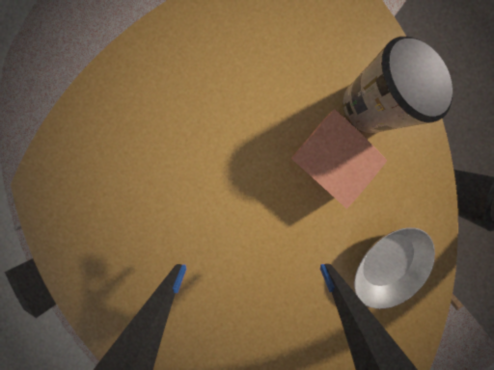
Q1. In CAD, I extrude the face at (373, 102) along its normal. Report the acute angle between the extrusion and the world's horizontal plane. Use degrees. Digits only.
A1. 0

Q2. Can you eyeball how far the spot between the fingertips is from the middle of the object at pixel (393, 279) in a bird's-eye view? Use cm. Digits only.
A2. 18.5

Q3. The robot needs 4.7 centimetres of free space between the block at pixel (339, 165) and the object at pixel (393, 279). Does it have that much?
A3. yes

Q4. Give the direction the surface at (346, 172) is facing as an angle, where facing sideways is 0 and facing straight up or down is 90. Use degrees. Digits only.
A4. 90

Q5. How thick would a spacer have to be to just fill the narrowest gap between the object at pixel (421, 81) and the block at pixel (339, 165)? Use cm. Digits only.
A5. 1.5

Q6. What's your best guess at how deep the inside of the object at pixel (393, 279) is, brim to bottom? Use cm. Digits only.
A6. 2.9

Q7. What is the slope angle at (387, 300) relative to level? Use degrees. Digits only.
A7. 59

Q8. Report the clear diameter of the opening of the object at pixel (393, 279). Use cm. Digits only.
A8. 12.1

